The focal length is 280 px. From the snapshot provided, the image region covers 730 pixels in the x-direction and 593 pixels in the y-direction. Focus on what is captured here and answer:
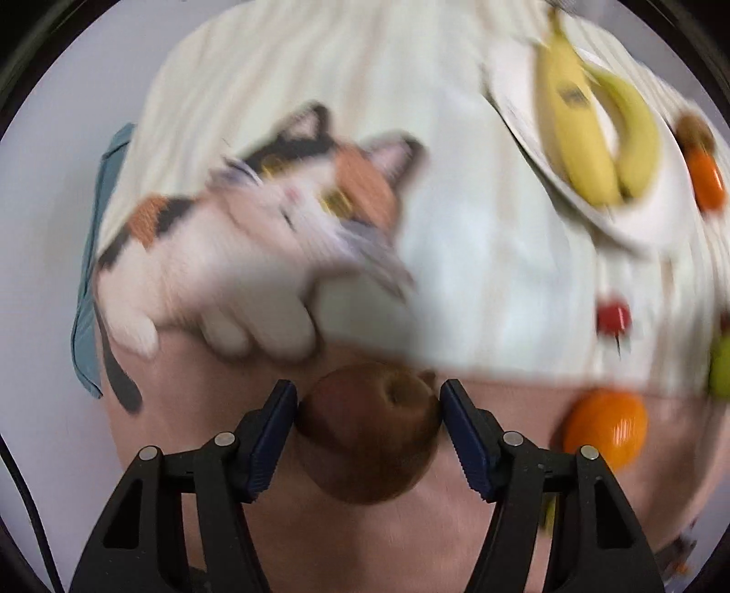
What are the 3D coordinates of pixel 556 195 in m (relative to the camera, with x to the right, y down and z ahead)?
(0.126, -0.072, 0.141)

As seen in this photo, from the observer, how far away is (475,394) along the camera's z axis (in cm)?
12.9

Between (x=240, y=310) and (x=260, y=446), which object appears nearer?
(x=260, y=446)

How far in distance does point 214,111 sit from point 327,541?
12.16 inches

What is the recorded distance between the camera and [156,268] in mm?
142

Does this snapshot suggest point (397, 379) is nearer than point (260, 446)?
No

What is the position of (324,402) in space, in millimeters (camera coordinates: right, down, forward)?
(-14, 35, 99)

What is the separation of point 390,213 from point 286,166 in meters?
0.062

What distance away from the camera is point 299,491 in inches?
5.22

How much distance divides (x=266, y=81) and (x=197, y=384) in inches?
8.46

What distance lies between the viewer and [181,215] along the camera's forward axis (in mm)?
140

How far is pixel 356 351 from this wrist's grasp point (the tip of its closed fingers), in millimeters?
14

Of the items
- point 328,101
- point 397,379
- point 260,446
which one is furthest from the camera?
point 328,101

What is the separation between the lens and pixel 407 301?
0.435 feet

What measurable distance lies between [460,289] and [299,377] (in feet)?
0.297

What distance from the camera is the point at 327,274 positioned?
0.435 ft

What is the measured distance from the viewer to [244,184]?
133mm

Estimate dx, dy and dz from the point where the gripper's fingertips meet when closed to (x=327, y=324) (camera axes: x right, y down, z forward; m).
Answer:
(-0.016, -0.026, 0.003)

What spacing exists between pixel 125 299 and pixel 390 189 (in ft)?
0.616

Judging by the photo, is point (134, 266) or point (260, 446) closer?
point (260, 446)

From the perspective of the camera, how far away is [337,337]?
0.133m

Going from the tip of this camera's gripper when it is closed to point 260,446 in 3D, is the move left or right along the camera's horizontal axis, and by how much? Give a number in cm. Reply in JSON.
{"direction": "left", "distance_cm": 2.9}

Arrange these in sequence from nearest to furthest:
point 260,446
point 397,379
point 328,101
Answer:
point 260,446 < point 397,379 < point 328,101

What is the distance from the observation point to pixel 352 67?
150 millimetres

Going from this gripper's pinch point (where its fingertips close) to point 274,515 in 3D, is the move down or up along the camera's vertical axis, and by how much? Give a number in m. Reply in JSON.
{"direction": "down", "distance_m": 0.094}

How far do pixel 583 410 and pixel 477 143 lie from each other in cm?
17.1

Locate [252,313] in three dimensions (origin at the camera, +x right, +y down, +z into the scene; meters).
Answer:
(-0.053, 0.003, 0.130)
